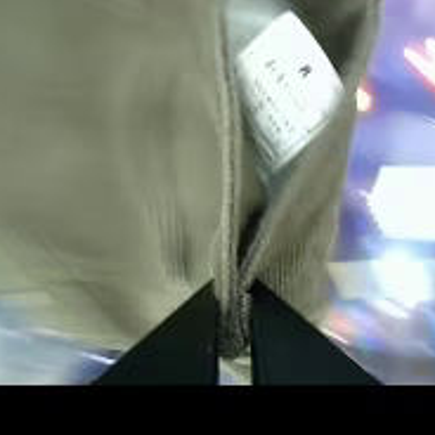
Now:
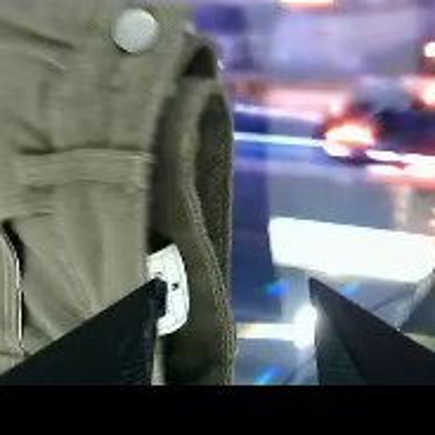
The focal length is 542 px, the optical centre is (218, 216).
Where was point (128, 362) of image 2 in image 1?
on the gripper
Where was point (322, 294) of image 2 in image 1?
on the gripper
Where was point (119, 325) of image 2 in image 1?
on the gripper
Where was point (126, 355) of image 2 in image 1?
on the gripper
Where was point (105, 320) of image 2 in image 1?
on the gripper
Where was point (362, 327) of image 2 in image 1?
on the gripper
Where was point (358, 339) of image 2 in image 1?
on the gripper
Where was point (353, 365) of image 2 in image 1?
on the gripper
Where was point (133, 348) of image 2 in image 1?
on the gripper
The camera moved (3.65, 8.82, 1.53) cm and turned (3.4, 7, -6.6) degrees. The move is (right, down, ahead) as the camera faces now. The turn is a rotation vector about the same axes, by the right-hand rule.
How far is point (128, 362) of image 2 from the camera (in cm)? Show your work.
Same point in image 1: it moves with the camera, so can't triangulate
Estimated depth ≈ 12.8 cm
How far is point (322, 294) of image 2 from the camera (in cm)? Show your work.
Same point in image 1: it moves with the camera, so can't triangulate
Estimated depth ≈ 14.4 cm
